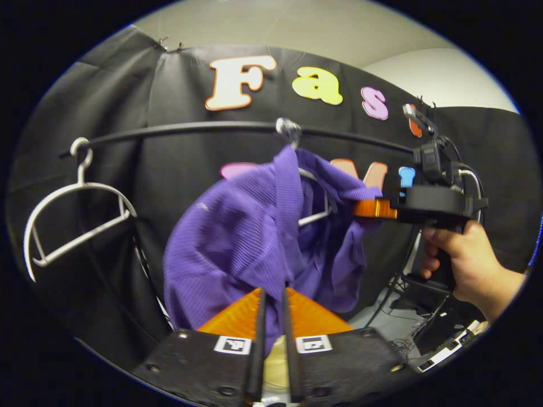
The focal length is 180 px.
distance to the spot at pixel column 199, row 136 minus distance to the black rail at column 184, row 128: 0.33 meters
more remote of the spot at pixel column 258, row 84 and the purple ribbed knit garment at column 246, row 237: the spot at pixel column 258, row 84
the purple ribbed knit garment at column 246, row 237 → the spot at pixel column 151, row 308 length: 0.70 meters
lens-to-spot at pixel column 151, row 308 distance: 0.47 meters
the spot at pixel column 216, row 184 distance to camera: 0.59 meters
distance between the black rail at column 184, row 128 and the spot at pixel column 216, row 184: 0.38 meters
